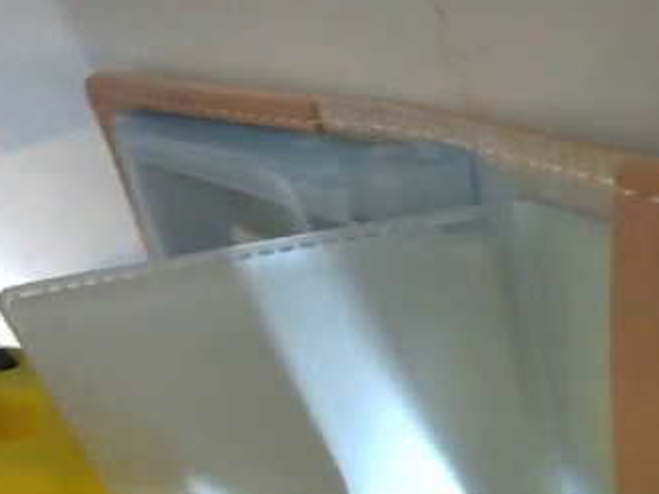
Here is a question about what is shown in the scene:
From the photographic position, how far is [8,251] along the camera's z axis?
0.262 metres

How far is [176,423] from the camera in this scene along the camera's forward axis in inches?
3.59

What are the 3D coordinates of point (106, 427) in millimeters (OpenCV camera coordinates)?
(-25, 21, 92)

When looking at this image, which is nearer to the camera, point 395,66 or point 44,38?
point 395,66

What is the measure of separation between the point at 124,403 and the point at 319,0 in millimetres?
51

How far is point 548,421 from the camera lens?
0.288 feet

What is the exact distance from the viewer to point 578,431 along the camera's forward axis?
0.085 m

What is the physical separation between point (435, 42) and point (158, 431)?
2.09 inches

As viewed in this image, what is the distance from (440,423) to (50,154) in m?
0.132

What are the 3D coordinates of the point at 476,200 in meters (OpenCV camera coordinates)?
(0.016, -0.005, 0.082)

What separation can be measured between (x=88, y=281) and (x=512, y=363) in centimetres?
4.6

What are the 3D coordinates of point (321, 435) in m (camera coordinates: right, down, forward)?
(-0.001, 0.022, 0.091)

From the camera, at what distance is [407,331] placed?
85 millimetres

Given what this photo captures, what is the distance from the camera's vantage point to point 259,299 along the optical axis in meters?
0.084

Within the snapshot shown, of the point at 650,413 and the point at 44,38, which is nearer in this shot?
the point at 650,413

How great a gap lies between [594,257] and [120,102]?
0.302ft

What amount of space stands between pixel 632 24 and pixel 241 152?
5.3 centimetres

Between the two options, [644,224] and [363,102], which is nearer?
[644,224]

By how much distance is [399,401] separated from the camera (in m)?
0.088

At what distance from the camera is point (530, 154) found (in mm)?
75

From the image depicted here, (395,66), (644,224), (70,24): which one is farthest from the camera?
(70,24)

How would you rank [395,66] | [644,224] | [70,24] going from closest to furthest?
1. [644,224]
2. [395,66]
3. [70,24]

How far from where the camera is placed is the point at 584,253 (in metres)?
0.074
